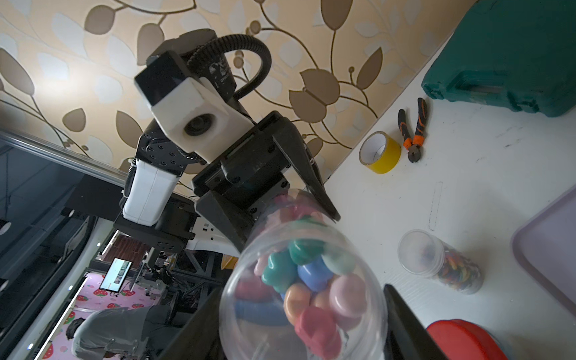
The point at 220,208 sits 180 millimetres from the camera.
The point at 214,99 sits 132 millimetres from the camera.
The green case located at 524,48 sits 319 millimetres from the camera.
The point at 153,70 sits 120 millimetres from the camera.
The point at 525,257 sits 279 millimetres from the camera.
The point at 143,177 sits 336 millimetres from the camera.
